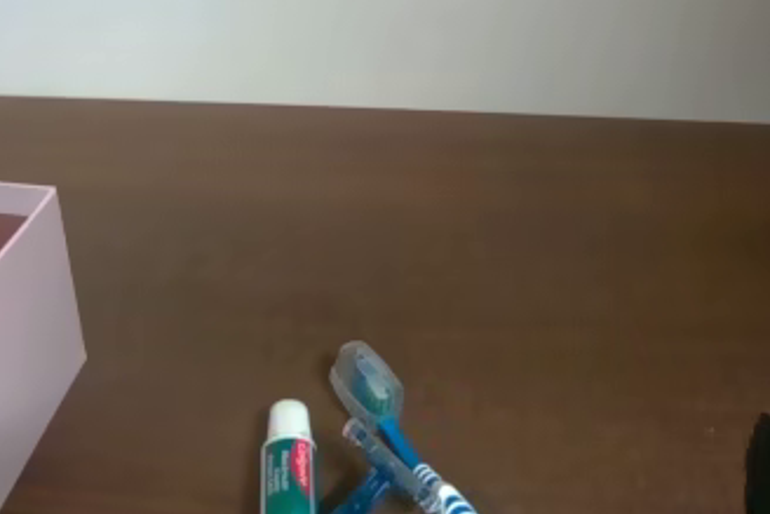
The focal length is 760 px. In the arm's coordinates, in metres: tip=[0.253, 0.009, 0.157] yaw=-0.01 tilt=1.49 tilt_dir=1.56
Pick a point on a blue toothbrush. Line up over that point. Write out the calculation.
Blue toothbrush: pixel (367, 386)
Going straight down, the gripper lands: below the picture
Offset right in the picture ≈ 0.022 m
Offset up in the picture ≈ 0.172 m
Picture right, in the arm's axes = (cos(yaw), sin(yaw)) = (cos(-0.01), sin(-0.01)) = (1.000, -0.010)
Picture up, in the arm's axes = (-sin(yaw), cos(yaw)) = (0.010, 1.000)
Move = offset right * picture right + offset up * picture up = 0.022 * (1.000, -0.010) + 0.172 * (0.010, 1.000) = (0.024, 0.172) m
Target = tip + move = (0.253, 0.009) + (0.024, 0.172) = (0.277, 0.181) m
Distance to move = sqrt(0.024^2 + 0.172^2) = 0.174 m
Already lined up (within 0.02 m)? 0.174 >= 0.02, so no
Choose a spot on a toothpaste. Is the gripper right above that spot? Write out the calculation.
Toothpaste: pixel (289, 498)
Going straight down, the gripper lands: below the picture
Offset right in the picture ≈ -0.008 m
Offset up in the picture ≈ 0.114 m
Picture right, in the arm's axes = (cos(yaw), sin(yaw)) = (cos(-0.01), sin(-0.01)) = (1.000, -0.010)
Picture up, in the arm's axes = (-sin(yaw), cos(yaw)) = (0.010, 1.000)
Move = offset right * picture right + offset up * picture up = -0.008 * (1.000, -0.010) + 0.114 * (0.010, 1.000) = (-0.007, 0.114) m
Target = tip + move = (0.253, 0.009) + (-0.007, 0.114) = (0.246, 0.123) m
Distance to move = sqrt((-0.007)^2 + 0.114^2) = 0.114 m
Lined up (within 0.02 m)? 0.114 >= 0.02, so no
